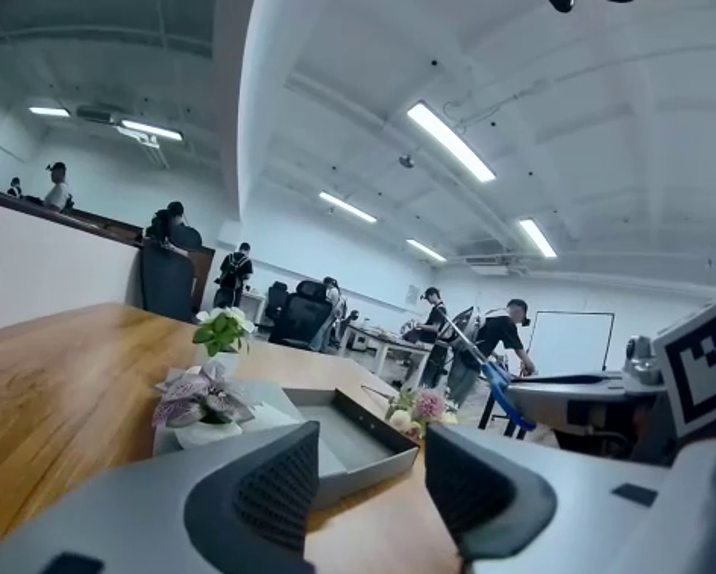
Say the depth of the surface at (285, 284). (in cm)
~515 cm
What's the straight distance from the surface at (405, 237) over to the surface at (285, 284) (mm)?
~3253 mm
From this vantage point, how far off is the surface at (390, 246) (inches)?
~240 in
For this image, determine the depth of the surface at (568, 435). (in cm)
~12 cm
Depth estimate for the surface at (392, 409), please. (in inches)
~18 in
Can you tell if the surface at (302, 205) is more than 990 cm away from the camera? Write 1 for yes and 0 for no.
0
